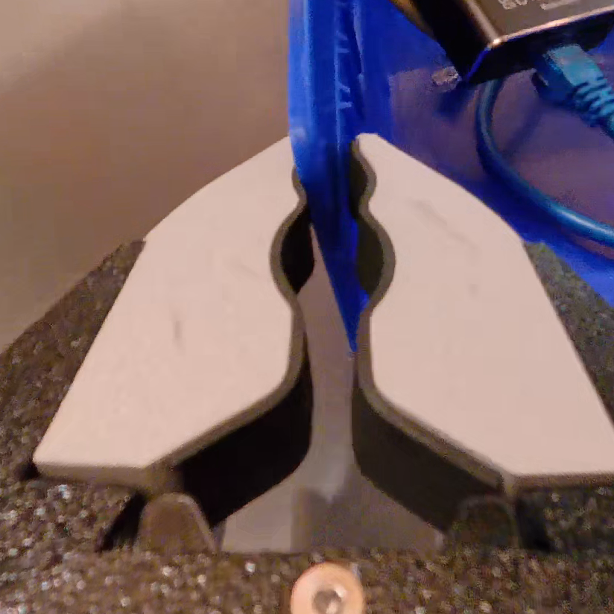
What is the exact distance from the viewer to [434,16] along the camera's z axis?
15.2cm

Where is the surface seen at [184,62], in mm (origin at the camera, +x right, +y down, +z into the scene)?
(-63, -131, 299)

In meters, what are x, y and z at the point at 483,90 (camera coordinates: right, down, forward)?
(0.072, -0.089, 0.225)

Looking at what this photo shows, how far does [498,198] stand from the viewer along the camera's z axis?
0.208m

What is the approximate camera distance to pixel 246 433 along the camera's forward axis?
72 mm

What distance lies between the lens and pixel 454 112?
9.13 inches

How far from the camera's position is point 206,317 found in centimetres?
8.3

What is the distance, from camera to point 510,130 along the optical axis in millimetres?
222

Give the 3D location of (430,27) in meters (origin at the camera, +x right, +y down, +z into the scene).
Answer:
(0.036, -0.080, 0.156)

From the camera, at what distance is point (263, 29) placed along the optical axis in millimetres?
302

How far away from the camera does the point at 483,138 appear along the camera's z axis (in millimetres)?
212

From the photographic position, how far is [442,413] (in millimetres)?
71
